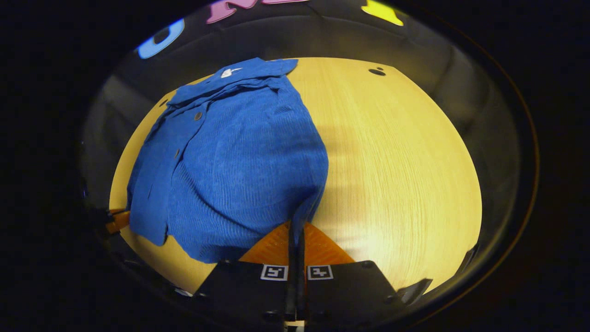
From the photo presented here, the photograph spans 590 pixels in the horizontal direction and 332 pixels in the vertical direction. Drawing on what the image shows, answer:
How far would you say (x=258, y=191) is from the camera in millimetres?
154

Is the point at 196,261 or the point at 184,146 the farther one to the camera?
the point at 184,146

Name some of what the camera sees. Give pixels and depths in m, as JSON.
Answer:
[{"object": "bench", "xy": [397, 161], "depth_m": 0.165}, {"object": "garment", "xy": [230, 161], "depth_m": 0.173}]

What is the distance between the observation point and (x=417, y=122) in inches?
7.69

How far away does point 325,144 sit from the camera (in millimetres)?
187

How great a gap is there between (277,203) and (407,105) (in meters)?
0.33

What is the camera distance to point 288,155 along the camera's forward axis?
17.2cm

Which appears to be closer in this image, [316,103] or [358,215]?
[358,215]

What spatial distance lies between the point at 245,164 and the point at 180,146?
0.484ft

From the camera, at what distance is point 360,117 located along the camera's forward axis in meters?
0.21

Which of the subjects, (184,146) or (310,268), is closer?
(310,268)

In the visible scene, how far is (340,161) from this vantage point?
6.82 inches

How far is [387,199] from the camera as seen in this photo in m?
0.14

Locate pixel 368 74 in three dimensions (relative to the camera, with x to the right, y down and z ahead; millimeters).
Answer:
(203, -306, 294)

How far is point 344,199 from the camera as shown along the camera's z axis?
0.15 metres

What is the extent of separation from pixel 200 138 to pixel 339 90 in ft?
0.91

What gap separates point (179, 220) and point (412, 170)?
0.32 metres

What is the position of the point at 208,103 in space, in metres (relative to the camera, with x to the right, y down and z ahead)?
(-0.191, -0.164, 0.248)
